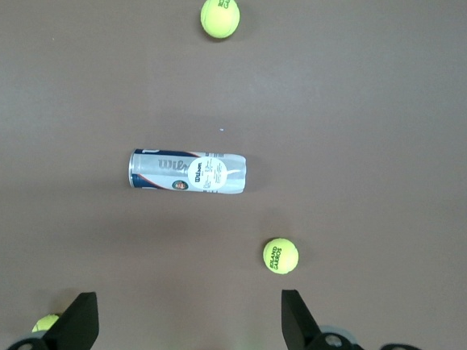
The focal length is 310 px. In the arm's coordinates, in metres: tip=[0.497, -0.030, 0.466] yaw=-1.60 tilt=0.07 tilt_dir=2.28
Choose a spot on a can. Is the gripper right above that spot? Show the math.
Can: pixel (154, 168)
Where the gripper would land: (214, 178)
Gap right in the picture ≈ -0.108 m
Gap up in the picture ≈ 0.018 m
Picture right, in the arm's axes = (cos(yaw), sin(yaw)) = (cos(-1.60), sin(-1.60)) = (-0.029, -1.000)
Picture up, in the arm's axes = (-sin(yaw), cos(yaw)) = (1.000, -0.029)
Move = gap right × picture right + gap up × picture up = -0.108 × (-0.029, -1.000) + 0.018 × (1.000, -0.029) = (0.021, 0.107) m
Target = tip + move = (0.497, -0.030) + (0.021, 0.107) = (0.518, 0.077) m
Length of the move = √(0.021² + 0.107²) = 0.109 m
Lined up (within 0.02 m)? 0.109 ≥ 0.02, so no
